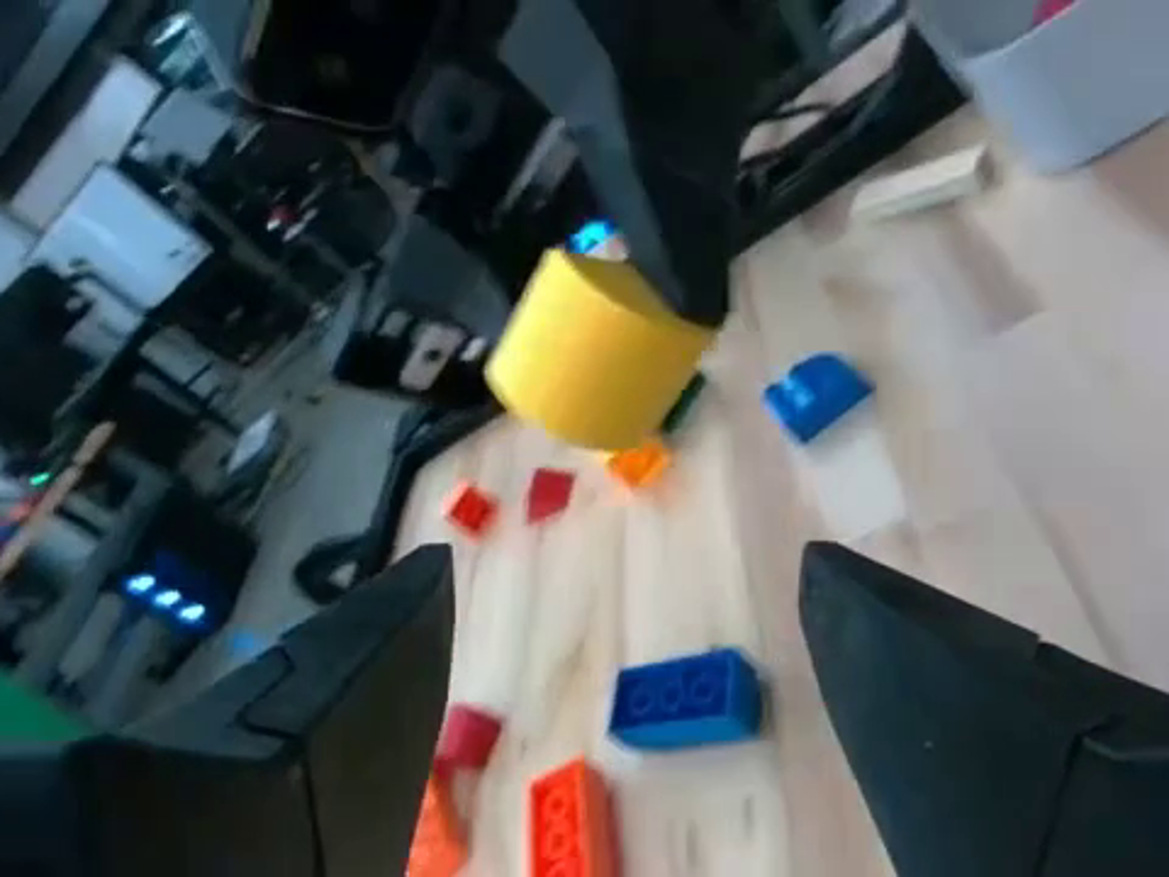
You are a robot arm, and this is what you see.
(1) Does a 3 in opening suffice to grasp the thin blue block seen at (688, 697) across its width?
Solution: Yes
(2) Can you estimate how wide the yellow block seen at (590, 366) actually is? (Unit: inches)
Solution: 1.4 in
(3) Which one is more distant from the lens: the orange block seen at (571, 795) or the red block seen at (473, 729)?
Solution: The red block
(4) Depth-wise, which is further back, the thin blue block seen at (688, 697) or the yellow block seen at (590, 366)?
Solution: The thin blue block
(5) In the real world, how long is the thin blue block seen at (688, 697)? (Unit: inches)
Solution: 2.6 in
